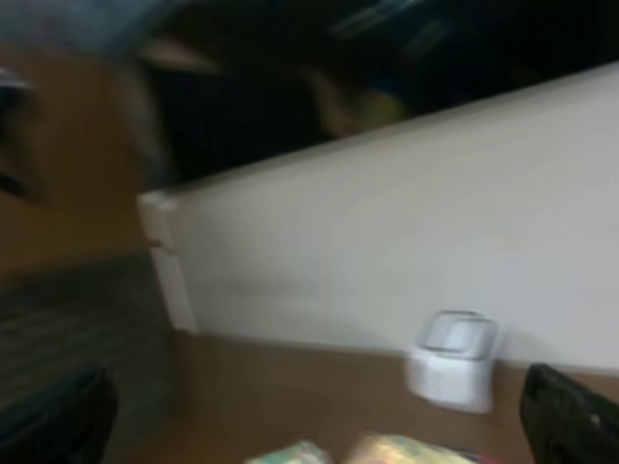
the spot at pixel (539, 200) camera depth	56.0 centimetres
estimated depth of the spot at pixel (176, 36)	102.4 centimetres
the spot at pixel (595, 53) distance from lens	50.6 centimetres
